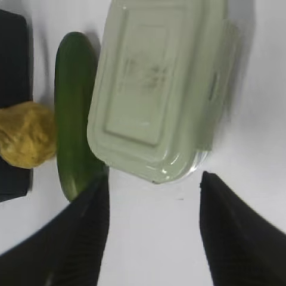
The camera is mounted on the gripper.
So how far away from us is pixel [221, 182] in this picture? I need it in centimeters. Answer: 11 cm
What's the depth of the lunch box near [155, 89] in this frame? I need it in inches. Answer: 8 in
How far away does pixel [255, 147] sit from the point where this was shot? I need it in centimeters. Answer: 22 cm
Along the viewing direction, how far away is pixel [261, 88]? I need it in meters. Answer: 0.22 m
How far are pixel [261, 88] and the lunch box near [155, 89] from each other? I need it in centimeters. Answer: 8 cm
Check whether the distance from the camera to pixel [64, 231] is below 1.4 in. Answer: No
